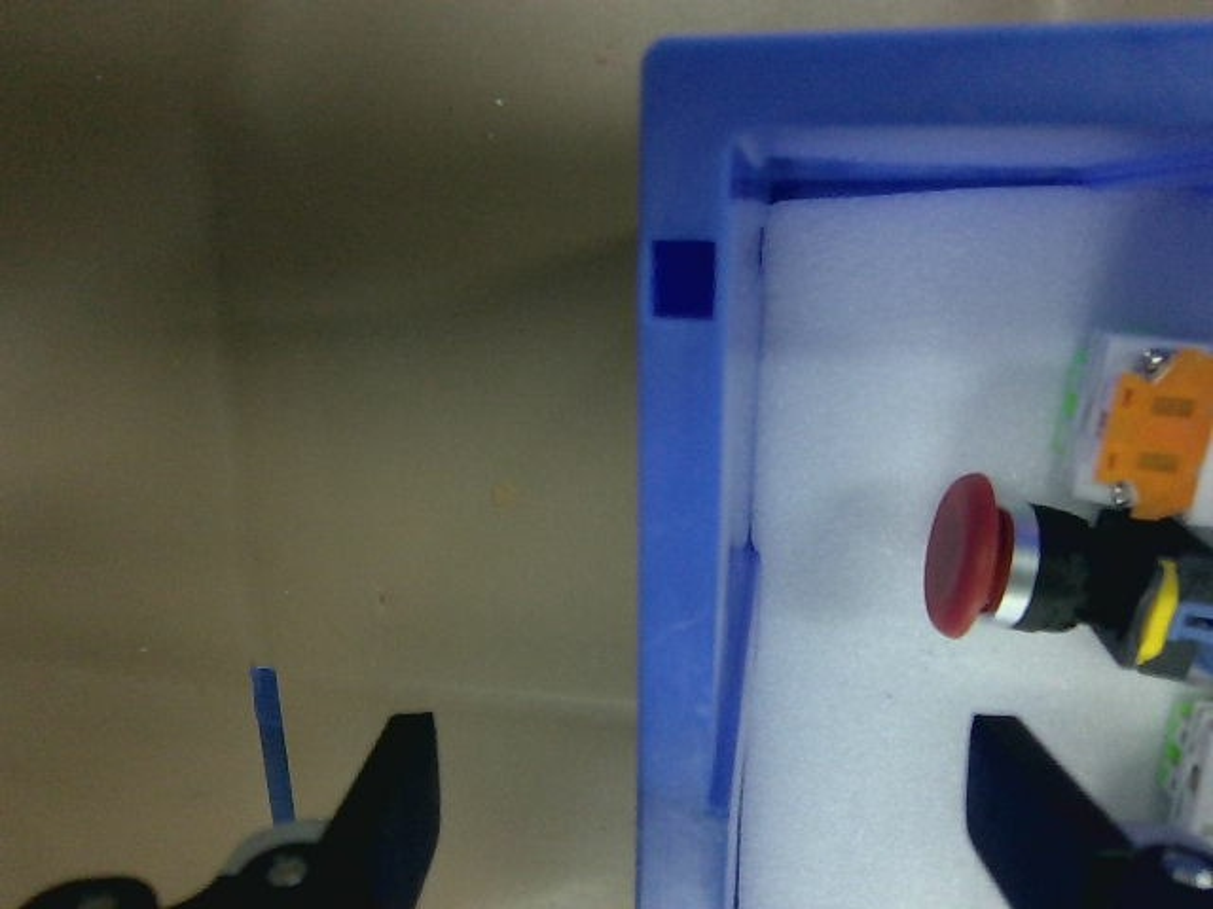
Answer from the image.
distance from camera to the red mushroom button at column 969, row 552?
7.6 inches

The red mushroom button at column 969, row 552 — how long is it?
1.5 inches

